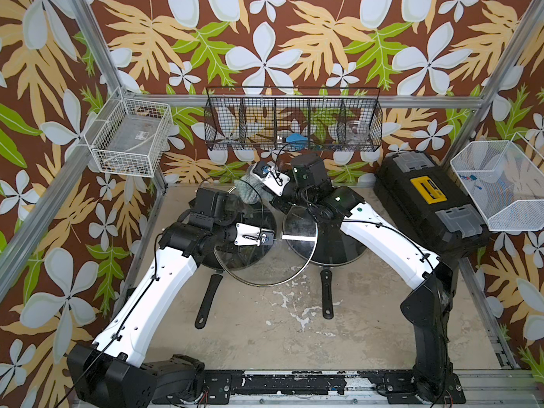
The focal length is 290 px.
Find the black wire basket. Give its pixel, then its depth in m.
(266, 118), 1.012 m
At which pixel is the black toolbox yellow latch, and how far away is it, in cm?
(425, 198), 95.0 cm
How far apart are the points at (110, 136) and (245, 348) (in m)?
0.743
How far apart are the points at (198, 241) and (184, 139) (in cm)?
71.0
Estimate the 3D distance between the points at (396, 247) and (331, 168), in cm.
72.9
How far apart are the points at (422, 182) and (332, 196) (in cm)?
58.0
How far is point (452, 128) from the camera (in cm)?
106.0
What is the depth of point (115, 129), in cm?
87.7
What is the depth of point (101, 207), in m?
0.862
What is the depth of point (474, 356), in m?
0.816
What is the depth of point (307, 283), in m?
0.949
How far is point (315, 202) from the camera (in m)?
0.602
